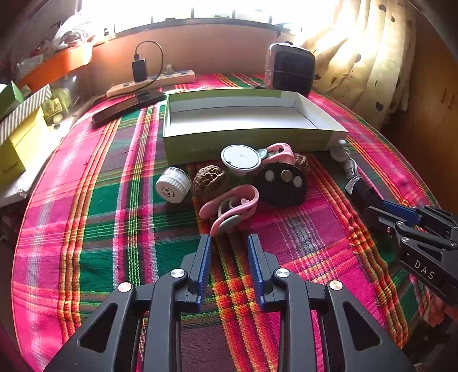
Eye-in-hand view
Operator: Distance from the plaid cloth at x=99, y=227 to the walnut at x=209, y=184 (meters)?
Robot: 0.111 m
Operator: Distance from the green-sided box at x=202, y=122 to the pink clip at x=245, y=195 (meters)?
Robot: 0.156 m
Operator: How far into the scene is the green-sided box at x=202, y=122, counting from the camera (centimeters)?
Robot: 24.2 cm
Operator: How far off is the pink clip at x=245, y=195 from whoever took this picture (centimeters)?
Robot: 14.1 cm
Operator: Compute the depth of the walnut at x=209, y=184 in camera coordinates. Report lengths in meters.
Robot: 0.134 m
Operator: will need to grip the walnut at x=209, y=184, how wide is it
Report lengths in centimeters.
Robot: 3.1 cm
